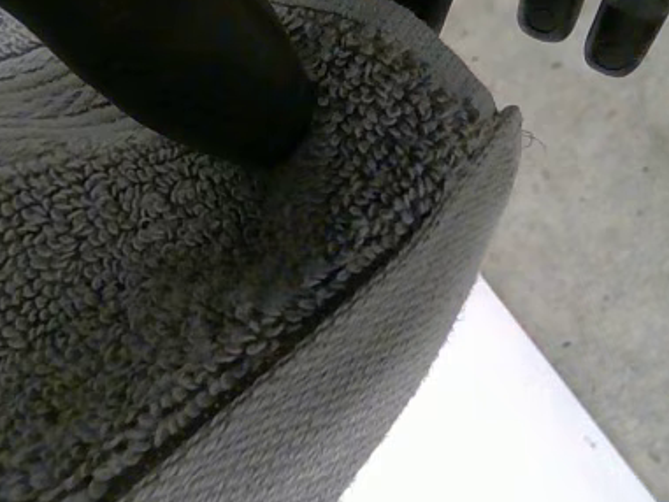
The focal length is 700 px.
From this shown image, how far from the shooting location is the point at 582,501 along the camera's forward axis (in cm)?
41.8

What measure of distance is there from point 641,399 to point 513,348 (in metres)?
0.10

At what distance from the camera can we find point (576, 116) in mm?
482

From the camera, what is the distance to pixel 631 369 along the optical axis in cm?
48.5

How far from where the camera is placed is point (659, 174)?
463mm

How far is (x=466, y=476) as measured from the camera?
356mm

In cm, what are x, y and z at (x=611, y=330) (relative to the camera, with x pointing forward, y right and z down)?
(48.8, 19.6, 5.6)

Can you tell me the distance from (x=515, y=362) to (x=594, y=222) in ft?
0.38

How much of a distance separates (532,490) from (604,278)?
170mm

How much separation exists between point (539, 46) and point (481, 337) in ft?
0.70

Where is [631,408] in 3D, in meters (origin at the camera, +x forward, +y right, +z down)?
(0.488, 0.210, 0.111)

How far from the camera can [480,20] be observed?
504 millimetres

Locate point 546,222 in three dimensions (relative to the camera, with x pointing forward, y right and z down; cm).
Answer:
(50.0, 15.5, -2.1)

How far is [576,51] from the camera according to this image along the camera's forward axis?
477 millimetres

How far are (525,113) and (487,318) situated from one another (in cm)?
15.2

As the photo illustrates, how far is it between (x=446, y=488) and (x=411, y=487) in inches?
1.03

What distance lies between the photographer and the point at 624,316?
48.4cm

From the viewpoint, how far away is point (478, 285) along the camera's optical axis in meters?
0.51
